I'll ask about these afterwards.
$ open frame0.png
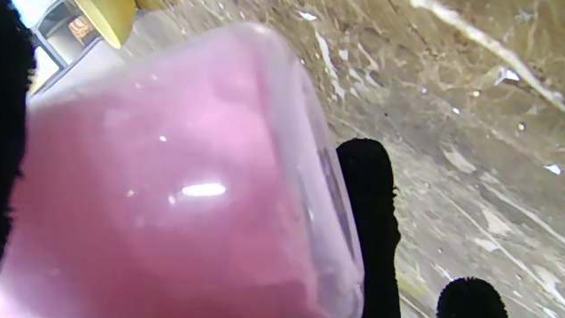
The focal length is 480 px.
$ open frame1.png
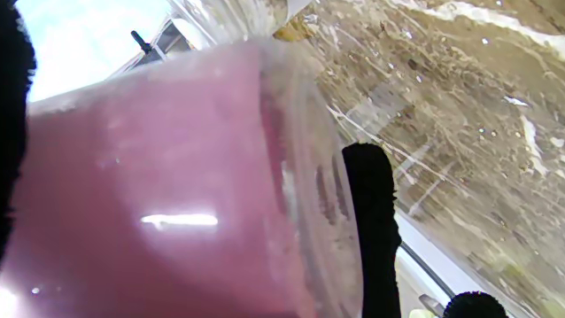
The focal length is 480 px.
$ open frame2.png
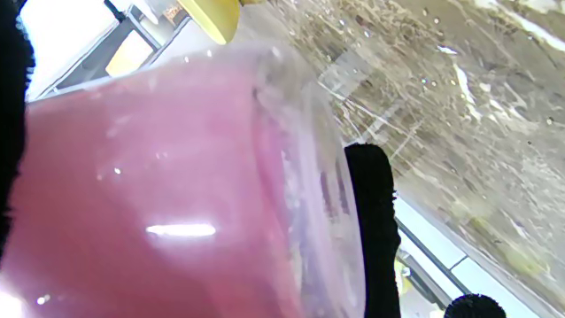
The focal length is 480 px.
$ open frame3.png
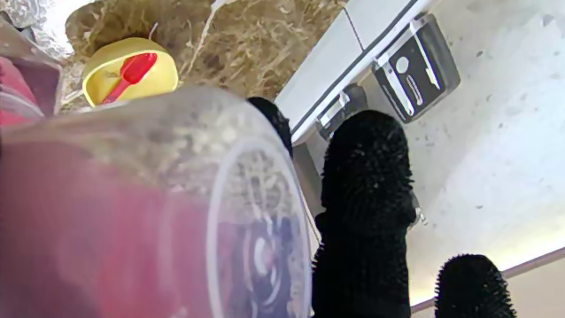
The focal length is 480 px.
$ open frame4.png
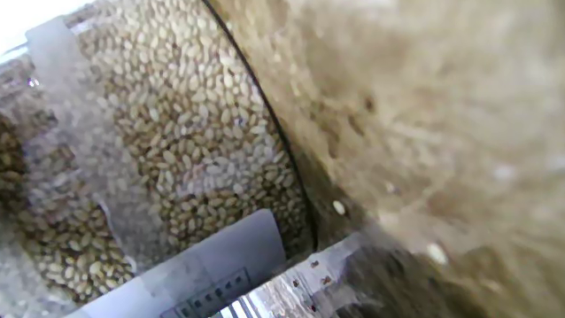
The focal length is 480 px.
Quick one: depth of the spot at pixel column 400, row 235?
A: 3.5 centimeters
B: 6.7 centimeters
B
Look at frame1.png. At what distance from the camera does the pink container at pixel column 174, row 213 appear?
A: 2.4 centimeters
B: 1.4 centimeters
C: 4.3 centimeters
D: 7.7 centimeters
D
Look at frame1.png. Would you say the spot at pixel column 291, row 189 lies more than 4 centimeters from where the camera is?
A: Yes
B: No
A
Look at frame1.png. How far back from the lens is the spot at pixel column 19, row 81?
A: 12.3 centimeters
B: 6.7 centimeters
B
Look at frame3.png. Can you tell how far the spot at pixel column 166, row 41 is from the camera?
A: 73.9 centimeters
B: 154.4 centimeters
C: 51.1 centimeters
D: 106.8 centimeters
C
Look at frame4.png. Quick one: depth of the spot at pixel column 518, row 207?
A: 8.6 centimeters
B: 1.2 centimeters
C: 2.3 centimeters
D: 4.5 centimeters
D
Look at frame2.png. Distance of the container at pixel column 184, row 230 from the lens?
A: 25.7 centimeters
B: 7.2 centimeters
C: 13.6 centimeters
B
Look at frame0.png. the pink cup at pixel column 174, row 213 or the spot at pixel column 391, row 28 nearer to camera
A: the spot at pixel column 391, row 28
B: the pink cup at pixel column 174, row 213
B
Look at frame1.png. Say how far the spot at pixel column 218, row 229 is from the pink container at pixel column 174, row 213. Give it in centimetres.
0.8 centimeters
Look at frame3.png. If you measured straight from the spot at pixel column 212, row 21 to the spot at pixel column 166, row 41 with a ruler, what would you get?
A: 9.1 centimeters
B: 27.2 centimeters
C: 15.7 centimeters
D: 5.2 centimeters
D
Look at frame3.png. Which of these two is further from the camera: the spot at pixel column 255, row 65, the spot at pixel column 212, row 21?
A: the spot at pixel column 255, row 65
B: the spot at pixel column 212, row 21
A
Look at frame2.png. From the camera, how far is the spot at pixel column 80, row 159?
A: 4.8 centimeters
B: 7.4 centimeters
B
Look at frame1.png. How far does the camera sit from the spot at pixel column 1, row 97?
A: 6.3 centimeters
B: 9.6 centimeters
A
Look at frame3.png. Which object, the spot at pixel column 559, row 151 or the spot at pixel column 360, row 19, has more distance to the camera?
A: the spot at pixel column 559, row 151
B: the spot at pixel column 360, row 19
B
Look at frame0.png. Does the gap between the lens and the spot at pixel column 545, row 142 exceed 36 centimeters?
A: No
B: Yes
A
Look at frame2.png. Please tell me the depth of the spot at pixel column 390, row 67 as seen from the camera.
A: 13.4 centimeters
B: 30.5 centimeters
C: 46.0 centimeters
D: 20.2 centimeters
B
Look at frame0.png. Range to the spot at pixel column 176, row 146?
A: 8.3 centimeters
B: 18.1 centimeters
A
